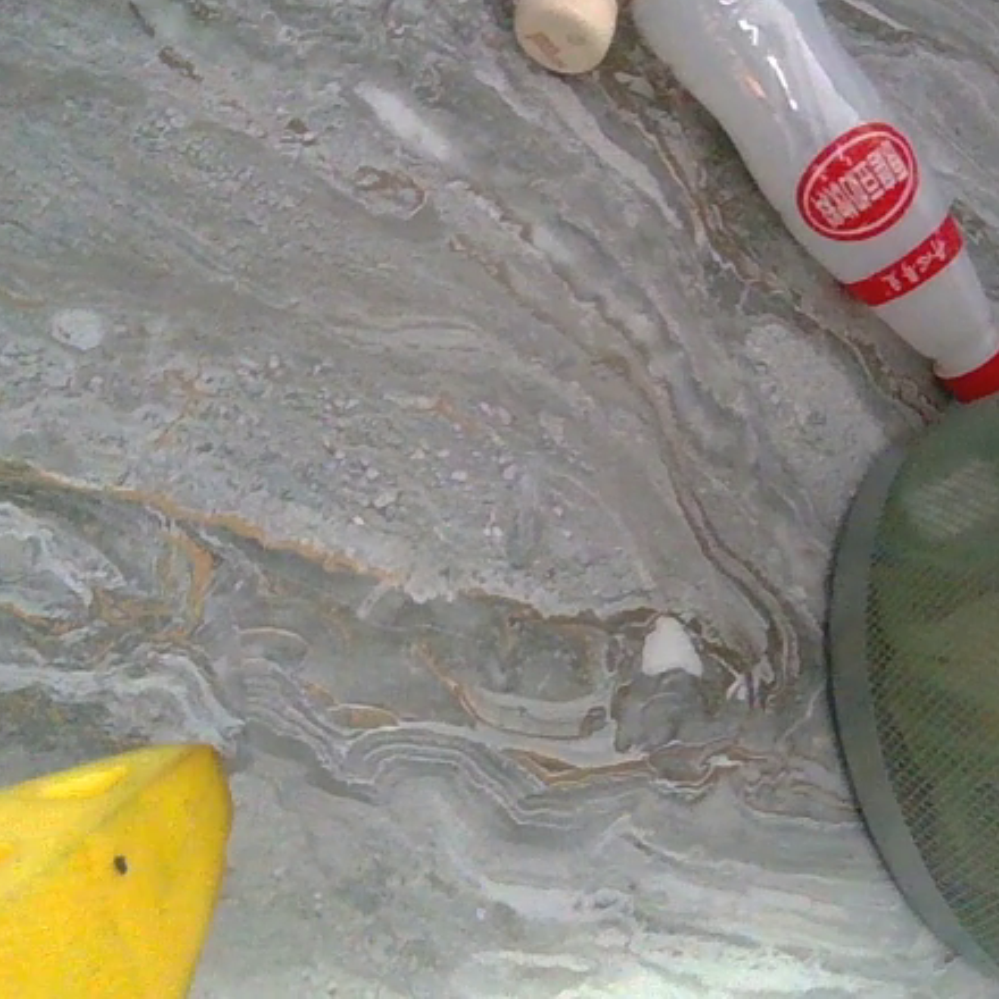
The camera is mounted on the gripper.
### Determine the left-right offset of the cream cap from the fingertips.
Left: 0.7 in

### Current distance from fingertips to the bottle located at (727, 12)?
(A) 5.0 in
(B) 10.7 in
B

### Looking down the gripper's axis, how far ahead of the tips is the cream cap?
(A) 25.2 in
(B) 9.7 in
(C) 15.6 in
B

